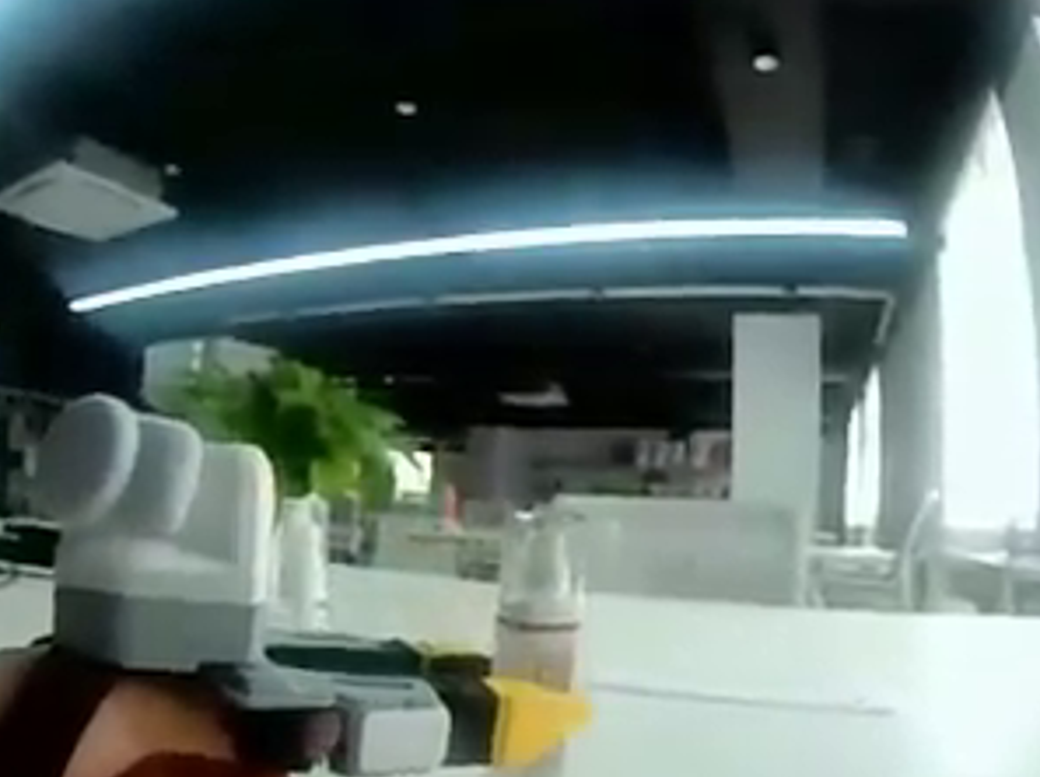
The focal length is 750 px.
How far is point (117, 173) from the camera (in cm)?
348.0
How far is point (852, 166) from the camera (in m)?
3.231
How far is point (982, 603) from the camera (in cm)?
167.3
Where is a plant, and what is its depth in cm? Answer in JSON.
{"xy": [330, 442], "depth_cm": 97.7}
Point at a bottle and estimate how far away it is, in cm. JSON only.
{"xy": [541, 589], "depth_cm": 27.5}
